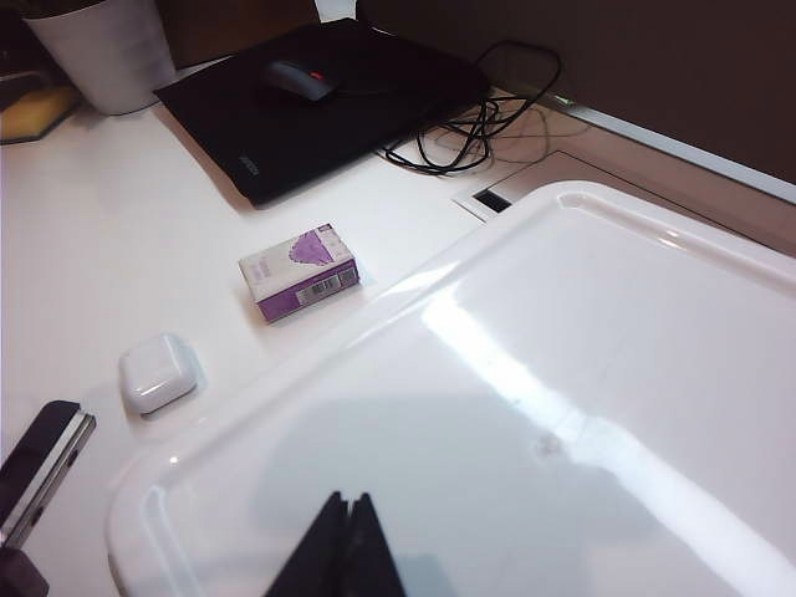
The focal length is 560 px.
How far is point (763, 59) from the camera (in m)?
0.337
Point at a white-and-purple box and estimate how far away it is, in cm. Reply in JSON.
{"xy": [300, 271], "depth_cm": 39.8}
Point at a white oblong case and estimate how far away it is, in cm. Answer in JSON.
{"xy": [159, 373], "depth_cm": 36.2}
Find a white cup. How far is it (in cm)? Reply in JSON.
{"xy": [106, 50], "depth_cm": 71.7}
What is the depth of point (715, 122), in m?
0.389
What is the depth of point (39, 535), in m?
0.317
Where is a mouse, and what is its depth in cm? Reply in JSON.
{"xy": [300, 80], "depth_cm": 61.3}
